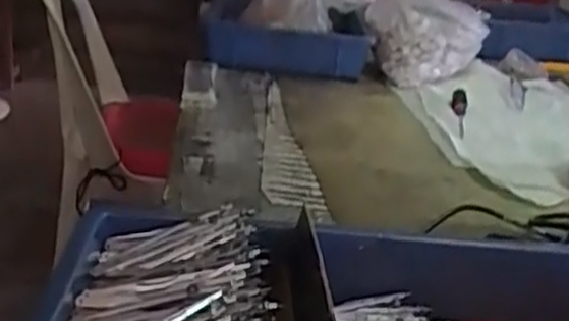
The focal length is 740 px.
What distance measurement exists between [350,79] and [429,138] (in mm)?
280

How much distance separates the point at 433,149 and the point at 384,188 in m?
0.18

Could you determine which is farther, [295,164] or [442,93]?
[442,93]

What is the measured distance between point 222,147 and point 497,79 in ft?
1.85

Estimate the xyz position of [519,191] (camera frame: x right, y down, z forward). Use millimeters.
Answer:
(274, 35, 855)

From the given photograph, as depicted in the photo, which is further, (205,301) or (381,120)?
(381,120)

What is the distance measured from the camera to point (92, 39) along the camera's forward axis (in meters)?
2.14

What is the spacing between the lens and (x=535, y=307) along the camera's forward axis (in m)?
0.57

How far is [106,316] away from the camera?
1.407ft

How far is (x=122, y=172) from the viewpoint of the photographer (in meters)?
1.38

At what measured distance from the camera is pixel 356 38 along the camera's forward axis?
1.23 meters

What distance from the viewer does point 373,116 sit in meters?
1.07

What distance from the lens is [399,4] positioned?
3.813 ft

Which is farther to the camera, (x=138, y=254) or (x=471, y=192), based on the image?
(x=471, y=192)

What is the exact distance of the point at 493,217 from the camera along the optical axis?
0.74 m

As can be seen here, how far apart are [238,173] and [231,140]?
0.230 feet

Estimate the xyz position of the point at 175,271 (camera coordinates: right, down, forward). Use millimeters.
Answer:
(-69, 70, 469)

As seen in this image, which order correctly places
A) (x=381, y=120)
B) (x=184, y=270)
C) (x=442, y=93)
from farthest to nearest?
1. (x=442, y=93)
2. (x=381, y=120)
3. (x=184, y=270)

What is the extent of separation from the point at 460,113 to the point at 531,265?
0.56m

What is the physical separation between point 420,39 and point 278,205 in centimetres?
55.0

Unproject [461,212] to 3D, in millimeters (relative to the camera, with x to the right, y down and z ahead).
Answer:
(177, 52, 735)

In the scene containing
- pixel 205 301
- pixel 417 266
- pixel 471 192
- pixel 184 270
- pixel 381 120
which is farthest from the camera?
pixel 381 120

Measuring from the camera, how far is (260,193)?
795 mm
